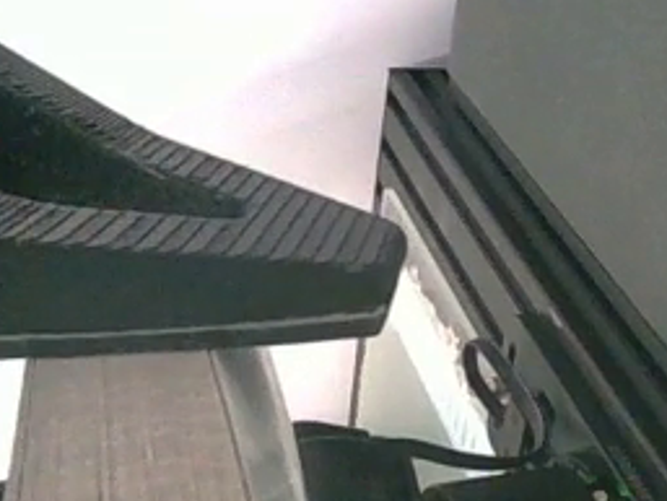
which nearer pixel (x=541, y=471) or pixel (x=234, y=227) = pixel (x=234, y=227)
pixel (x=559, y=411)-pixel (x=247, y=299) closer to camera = pixel (x=247, y=299)
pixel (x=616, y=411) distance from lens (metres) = 0.336
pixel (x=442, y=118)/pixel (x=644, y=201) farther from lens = pixel (x=442, y=118)
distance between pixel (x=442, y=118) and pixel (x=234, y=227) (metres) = 0.428
